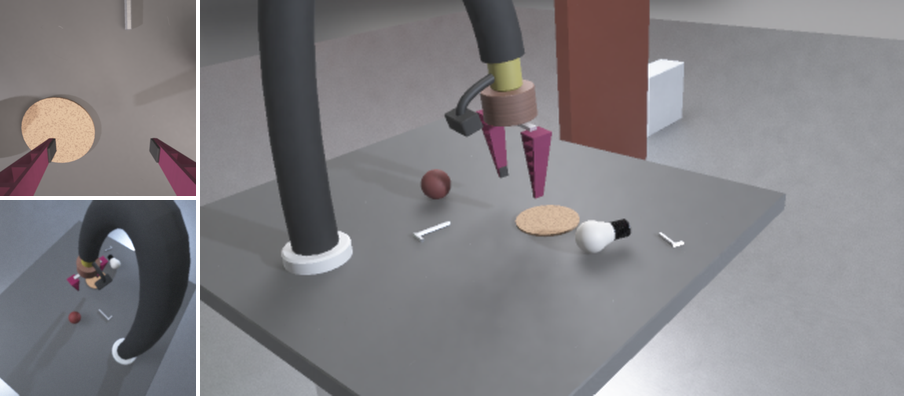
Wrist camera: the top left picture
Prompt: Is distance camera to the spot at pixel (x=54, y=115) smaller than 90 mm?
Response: no

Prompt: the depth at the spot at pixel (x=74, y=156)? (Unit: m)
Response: 0.174 m

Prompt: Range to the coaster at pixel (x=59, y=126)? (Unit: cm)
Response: 16.2 cm

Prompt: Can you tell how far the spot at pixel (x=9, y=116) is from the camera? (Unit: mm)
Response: 163 mm

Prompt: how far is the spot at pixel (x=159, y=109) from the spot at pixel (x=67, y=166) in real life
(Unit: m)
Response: 0.149 m

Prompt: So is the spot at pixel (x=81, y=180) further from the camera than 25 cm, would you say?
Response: no

